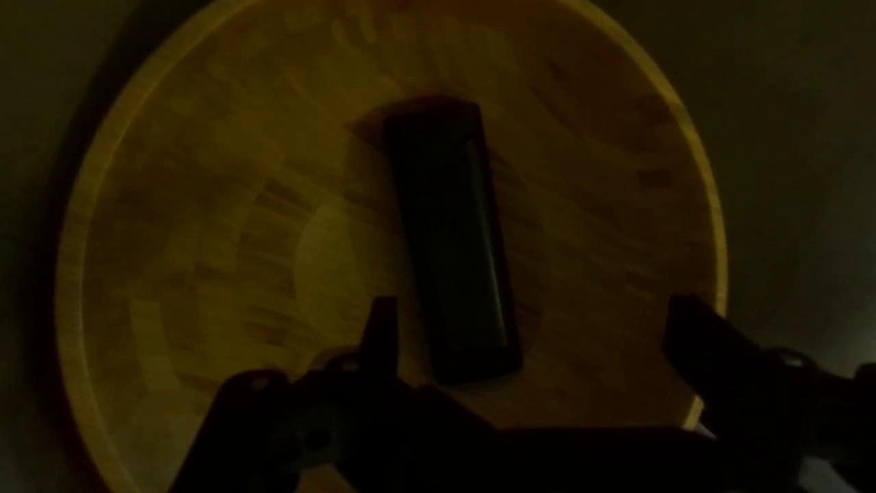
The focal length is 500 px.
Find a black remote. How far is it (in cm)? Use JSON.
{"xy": [455, 247], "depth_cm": 28.8}
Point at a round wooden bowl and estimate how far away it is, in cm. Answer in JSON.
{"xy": [72, 274], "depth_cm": 16.6}
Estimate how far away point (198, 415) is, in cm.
22.6
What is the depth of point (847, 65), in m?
0.344
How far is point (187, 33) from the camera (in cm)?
17.3
